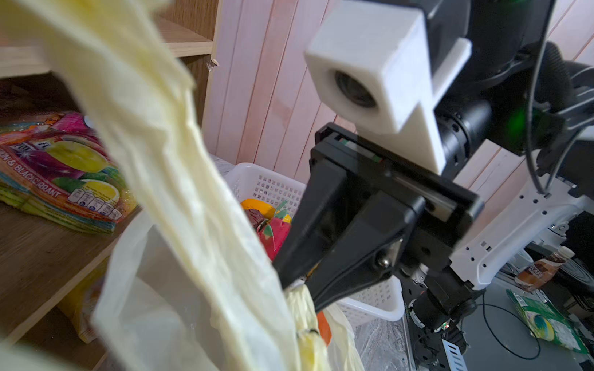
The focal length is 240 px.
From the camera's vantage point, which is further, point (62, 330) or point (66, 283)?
point (62, 330)

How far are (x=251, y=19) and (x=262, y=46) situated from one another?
59 millimetres

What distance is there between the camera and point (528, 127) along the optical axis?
0.552ft

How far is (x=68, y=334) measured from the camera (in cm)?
27.6

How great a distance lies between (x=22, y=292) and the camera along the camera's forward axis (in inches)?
6.64

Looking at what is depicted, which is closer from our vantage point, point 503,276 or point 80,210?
point 80,210

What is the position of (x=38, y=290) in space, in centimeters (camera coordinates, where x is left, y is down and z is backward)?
(18.3, 7.0, -17.3)

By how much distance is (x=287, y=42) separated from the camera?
2.139 ft

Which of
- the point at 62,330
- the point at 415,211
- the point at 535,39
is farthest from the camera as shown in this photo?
the point at 62,330

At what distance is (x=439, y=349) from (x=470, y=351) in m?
0.09

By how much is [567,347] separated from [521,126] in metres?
0.80

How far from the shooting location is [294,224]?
13.6cm

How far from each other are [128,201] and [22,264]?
8.2 cm

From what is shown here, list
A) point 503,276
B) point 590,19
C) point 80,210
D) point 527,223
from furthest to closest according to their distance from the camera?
point 503,276, point 590,19, point 527,223, point 80,210

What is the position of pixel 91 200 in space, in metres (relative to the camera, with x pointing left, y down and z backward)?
(0.181, 0.013, -0.221)

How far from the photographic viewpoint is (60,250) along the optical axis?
20.0 centimetres

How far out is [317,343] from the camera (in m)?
0.08

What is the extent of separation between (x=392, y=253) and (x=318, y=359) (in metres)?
0.08

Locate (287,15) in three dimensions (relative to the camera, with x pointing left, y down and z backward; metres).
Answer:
(0.023, -0.383, -0.629)

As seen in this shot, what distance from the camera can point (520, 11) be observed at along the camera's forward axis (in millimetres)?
128

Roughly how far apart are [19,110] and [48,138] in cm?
6.5

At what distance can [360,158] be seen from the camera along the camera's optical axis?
0.474 feet

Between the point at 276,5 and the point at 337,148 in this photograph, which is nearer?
the point at 337,148
